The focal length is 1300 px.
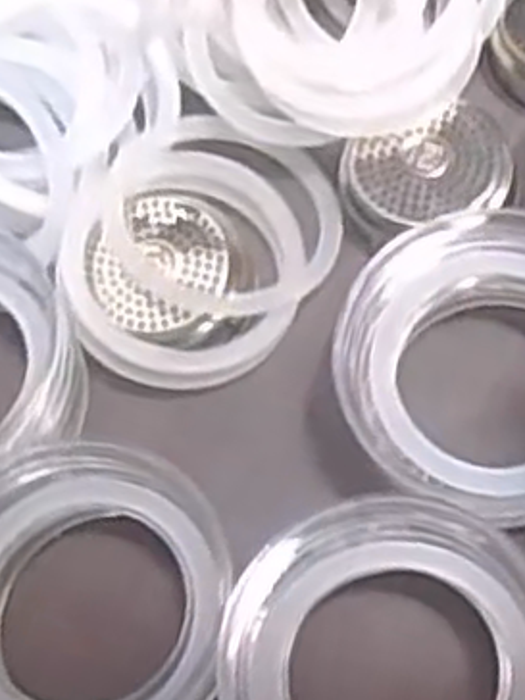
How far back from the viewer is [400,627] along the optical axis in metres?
0.289

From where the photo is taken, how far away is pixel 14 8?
1.131ft

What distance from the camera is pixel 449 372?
313mm

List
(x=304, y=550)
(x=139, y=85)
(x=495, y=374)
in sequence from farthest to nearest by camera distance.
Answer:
(x=139, y=85) > (x=495, y=374) > (x=304, y=550)

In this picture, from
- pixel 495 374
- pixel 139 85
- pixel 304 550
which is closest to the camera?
pixel 304 550

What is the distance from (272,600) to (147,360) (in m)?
0.071

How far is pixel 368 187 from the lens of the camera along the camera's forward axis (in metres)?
0.323

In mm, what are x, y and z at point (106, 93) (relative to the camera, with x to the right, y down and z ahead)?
(-39, -64, 340)

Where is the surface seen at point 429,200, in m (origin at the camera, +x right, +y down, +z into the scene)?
(0.041, -0.037, 0.324)

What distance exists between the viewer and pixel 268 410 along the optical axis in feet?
1.044

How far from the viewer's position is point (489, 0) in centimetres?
33.3

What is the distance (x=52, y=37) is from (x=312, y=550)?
0.153 m

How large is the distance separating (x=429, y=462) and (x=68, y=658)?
0.095 meters

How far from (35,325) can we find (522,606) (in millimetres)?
132

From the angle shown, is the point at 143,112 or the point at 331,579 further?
the point at 143,112

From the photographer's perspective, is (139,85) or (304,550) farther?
(139,85)

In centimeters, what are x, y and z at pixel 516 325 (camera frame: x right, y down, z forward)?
(6.2, -0.6, 31.4)

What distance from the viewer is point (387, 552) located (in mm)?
274

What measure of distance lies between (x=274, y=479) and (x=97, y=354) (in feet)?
0.169

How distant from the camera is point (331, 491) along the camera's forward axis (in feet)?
1.006

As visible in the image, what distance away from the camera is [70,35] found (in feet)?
1.131

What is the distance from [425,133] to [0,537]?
0.139 metres
